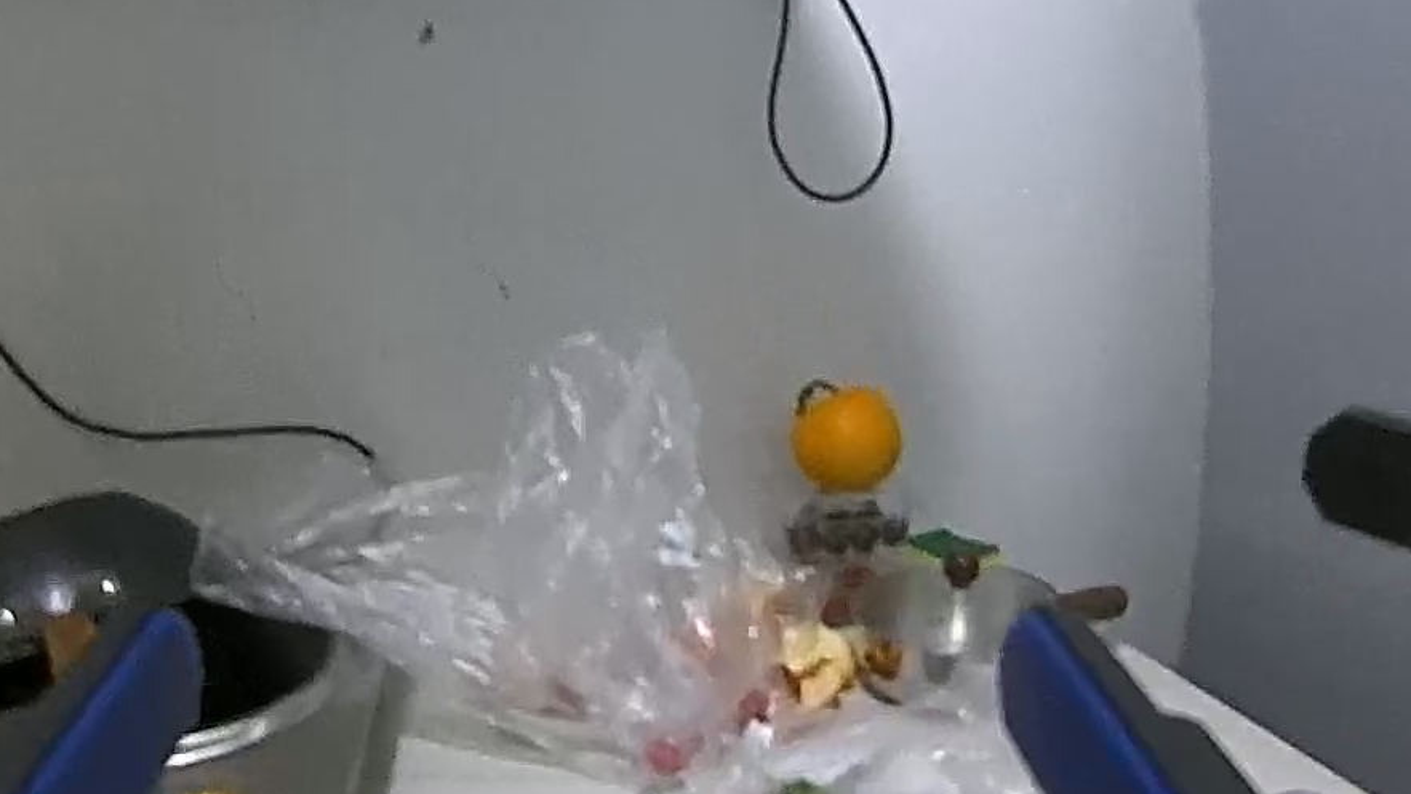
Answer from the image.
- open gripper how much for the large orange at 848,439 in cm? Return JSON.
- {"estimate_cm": 9.6}
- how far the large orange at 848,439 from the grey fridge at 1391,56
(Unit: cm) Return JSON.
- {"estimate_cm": 56.0}
